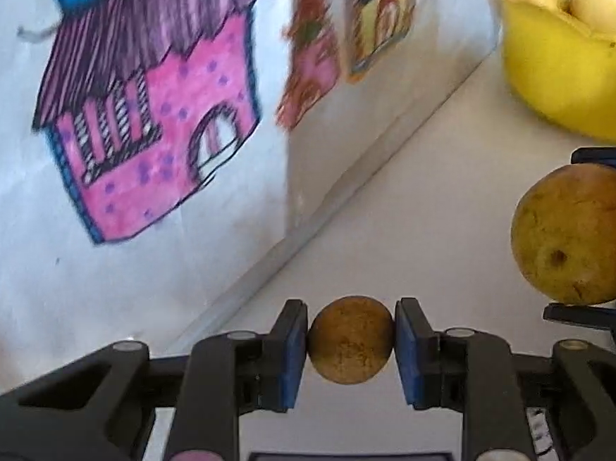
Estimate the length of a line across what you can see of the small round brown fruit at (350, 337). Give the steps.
Physical size ≈ 2.5 cm
Edges: (350, 296), (350, 383)
Size in pixels = 383 − 296 = 87 px
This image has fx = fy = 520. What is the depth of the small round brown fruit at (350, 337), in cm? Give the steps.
Distance from the camera = focal length × physical size ÷ size in pixels = 520 × 2.5 ÷ 87 = 14.9 cm
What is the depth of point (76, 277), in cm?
12.3
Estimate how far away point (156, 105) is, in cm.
13.6
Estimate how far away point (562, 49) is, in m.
0.331
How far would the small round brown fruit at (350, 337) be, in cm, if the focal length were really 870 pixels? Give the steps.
Distance from the camera = focal length × physical size ÷ size in pixels = 870 × 2.5 ÷ 87 = 25.0 cm
